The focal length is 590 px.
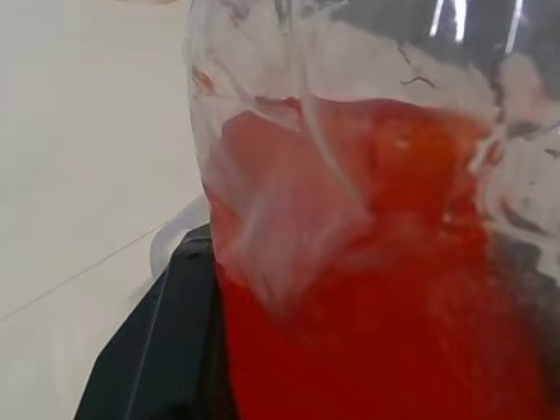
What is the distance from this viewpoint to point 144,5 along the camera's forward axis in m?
0.632

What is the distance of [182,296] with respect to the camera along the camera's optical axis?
0.231ft

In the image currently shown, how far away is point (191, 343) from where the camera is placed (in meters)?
0.065

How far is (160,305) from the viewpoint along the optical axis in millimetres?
70

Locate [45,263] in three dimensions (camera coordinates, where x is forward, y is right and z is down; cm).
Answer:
(28.9, -11.5, 2.7)

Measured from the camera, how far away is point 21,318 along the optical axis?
261mm

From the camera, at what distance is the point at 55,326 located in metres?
0.261

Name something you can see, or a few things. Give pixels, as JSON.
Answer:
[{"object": "red drink", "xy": [411, 314]}]

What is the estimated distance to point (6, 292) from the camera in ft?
0.890

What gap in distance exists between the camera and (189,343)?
0.065 metres
